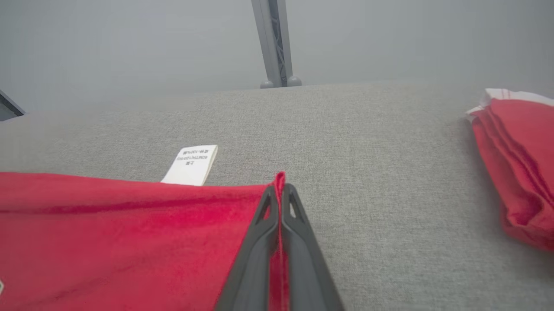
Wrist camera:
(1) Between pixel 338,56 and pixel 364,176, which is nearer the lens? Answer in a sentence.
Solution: Between pixel 364,176 and pixel 338,56, the one closer to the camera is pixel 364,176.
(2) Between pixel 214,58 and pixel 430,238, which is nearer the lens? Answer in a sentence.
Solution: Between pixel 430,238 and pixel 214,58, the one closer to the camera is pixel 430,238.
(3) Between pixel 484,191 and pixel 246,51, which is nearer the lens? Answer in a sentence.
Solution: Between pixel 246,51 and pixel 484,191, the one closer to the camera is pixel 484,191.
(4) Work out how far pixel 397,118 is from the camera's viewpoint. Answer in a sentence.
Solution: The camera is separated from pixel 397,118 by 8.7 in.
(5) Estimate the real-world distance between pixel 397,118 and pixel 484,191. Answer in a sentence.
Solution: In the real scene, pixel 397,118 and pixel 484,191 are separated by 4.0 in, point to point.
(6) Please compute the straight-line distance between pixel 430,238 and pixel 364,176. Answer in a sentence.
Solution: As the crow flies, pixel 430,238 to pixel 364,176 is 2.4 in.
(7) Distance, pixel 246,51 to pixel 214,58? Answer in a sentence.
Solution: Pixel 214,58 lies at a distance from pixel 246,51 of about 3.5 in.
